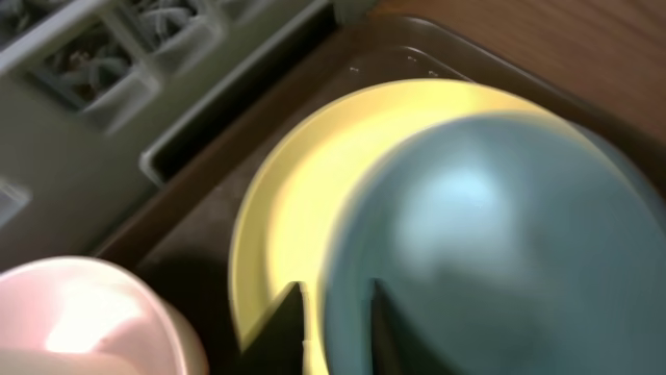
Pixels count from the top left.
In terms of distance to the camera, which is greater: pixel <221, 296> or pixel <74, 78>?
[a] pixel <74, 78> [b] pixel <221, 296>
a
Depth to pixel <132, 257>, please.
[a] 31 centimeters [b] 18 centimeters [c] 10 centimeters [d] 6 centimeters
b
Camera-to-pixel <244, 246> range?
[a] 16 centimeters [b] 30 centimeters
a
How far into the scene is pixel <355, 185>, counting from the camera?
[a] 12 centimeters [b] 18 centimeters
b
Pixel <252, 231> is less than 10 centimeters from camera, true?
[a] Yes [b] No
b
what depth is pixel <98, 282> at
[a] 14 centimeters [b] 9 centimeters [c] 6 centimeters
a
